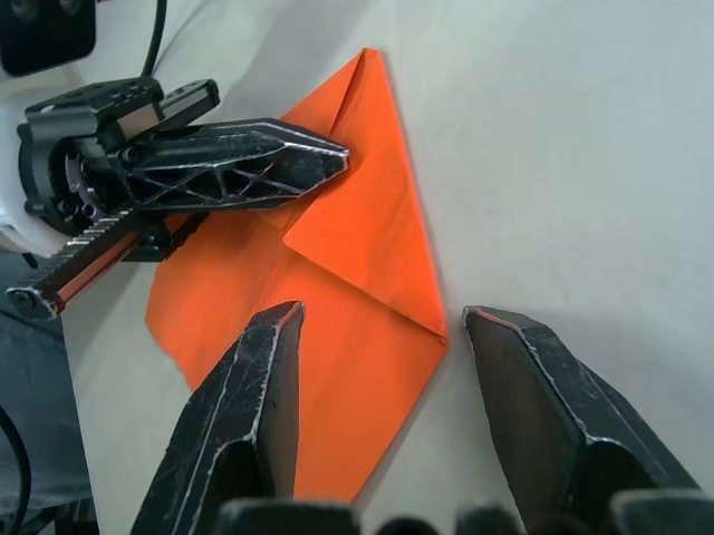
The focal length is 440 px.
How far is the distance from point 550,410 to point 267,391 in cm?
4.3

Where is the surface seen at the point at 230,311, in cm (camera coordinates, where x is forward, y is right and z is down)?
(16.7, -4.8, 1.7)

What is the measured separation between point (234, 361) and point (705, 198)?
0.307 feet

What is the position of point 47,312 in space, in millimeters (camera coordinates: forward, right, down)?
(116, -83, 12)

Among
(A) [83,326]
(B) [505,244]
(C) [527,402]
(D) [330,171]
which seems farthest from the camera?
(A) [83,326]

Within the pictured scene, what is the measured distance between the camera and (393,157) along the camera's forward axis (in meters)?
0.132

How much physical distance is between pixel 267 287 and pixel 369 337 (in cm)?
5.1

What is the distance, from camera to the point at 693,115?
3.41 inches

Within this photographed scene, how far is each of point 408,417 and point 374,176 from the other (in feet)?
0.232

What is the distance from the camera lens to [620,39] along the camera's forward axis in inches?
3.88

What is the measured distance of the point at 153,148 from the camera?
0.444 feet

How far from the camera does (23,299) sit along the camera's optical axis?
114 mm

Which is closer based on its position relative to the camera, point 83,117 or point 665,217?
point 665,217

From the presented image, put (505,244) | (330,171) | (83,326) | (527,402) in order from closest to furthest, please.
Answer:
(527,402)
(505,244)
(330,171)
(83,326)

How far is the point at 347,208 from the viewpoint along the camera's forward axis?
13.6cm

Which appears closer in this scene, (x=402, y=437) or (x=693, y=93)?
(x=693, y=93)

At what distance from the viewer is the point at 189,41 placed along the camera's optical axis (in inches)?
10.12

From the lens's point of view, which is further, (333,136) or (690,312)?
(333,136)

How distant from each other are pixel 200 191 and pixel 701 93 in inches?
5.11

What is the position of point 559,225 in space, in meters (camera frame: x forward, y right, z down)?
(0.100, 0.047, -0.010)

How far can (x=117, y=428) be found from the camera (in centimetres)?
20.0

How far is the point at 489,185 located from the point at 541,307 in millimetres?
34

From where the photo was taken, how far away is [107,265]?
13.5 centimetres
